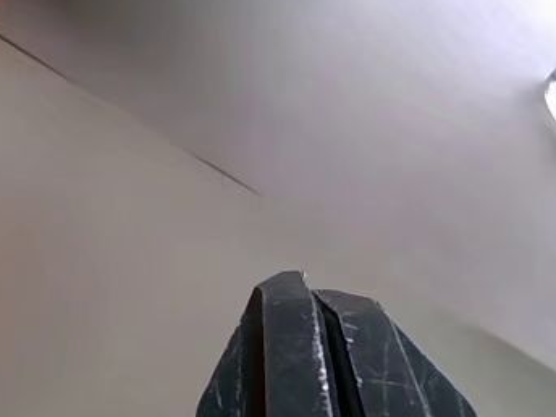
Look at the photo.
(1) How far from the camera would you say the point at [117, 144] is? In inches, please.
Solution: It's about 7.5 in away.
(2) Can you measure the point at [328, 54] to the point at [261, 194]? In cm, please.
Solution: Best guess: 11.0 cm.
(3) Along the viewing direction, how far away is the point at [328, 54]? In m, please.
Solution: It's roughly 0.297 m from the lens.
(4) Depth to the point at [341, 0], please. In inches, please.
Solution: The depth is 13.2 in.
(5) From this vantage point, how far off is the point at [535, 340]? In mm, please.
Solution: I'd say 250 mm.
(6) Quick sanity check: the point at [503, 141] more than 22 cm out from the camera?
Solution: yes
